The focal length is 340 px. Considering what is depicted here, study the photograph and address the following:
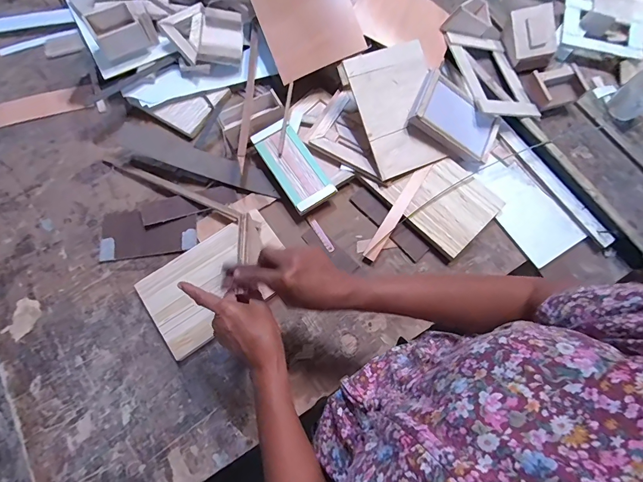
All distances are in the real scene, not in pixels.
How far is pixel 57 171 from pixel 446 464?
773mm

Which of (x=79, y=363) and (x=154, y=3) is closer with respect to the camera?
(x=79, y=363)

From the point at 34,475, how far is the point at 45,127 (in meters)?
0.60

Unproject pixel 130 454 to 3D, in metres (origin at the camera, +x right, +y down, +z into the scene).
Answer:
(-0.277, 0.310, 0.496)

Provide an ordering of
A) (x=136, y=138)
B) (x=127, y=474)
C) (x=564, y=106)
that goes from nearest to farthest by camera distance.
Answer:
(x=127, y=474)
(x=136, y=138)
(x=564, y=106)

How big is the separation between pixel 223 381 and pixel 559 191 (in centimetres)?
65.9

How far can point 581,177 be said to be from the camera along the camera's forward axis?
603 mm

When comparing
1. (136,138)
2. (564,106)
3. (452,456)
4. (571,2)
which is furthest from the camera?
(571,2)

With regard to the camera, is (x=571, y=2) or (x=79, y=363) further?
(x=571, y=2)

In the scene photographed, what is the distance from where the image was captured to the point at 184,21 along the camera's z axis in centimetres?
65.4

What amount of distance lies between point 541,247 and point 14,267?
913mm

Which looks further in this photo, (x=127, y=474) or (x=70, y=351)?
(x=70, y=351)

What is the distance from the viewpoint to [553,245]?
605 millimetres

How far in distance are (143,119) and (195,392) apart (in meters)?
0.52

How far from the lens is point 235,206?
62.0cm

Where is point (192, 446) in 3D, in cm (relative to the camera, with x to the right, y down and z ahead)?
(-18.7, 29.9, 49.7)

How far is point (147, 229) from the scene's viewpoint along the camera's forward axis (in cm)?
59.7

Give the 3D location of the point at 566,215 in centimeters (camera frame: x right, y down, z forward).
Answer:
(43.6, -4.6, 60.8)

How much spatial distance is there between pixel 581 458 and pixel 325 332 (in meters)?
0.40

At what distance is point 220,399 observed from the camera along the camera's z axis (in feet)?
1.70

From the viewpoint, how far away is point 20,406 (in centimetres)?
51.6

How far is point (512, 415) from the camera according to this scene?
0.21 m

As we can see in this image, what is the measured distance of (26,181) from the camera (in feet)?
2.09
